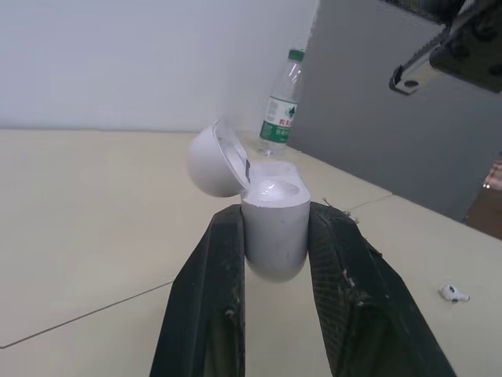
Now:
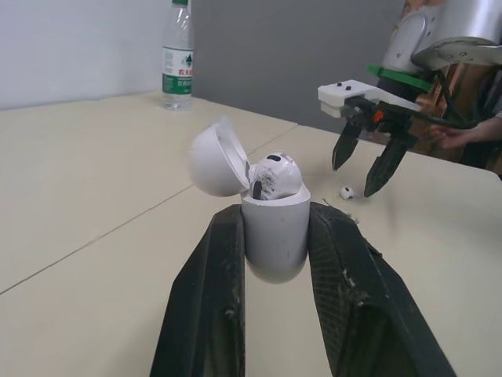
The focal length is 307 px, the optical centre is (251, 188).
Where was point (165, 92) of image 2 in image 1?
[261, 137]
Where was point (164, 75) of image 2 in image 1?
[265, 122]
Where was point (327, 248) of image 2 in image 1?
on the gripper
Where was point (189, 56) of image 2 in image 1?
[292, 109]
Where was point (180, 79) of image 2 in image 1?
[279, 128]
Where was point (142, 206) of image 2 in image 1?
hidden
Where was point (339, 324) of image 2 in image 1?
on the gripper
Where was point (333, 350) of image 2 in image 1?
on the gripper
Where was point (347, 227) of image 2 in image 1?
on the gripper
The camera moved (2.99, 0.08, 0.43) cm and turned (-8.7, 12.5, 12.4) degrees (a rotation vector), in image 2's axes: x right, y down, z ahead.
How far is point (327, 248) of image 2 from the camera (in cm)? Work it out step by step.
Same point in image 1: it moves with the camera, so can't triangulate
Depth ≈ 7.2 cm
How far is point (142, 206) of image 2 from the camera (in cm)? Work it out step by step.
Same point in image 1: hidden, so can't triangulate
Depth ≈ 33.0 cm
